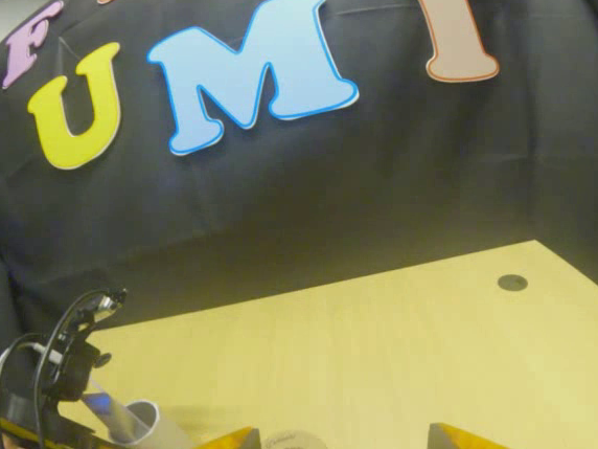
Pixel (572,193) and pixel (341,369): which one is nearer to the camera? Pixel (341,369).
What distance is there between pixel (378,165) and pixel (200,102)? 0.379 m.
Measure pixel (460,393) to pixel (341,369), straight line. 0.167 m.
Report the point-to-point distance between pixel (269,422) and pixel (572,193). 0.700 m.
